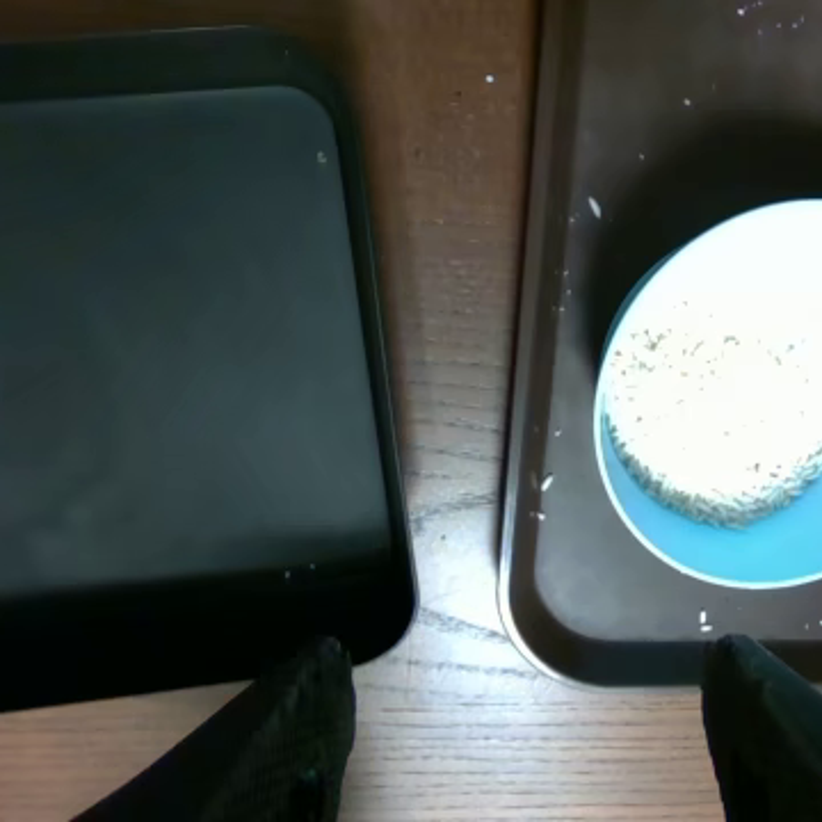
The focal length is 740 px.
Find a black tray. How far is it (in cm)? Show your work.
Location: (97, 498)
Opposite edges: (65, 43), (102, 695)
Size in pixels = √((102 - 65)² + (695 - 43)²) = 653 px
Real size ≈ 21.1 cm
Distance = focal length × real size / size in pixels = 740 × 21.1 / 653 = 23.9 cm
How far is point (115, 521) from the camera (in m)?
0.252
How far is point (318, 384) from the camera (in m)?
0.247
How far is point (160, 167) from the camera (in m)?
0.220
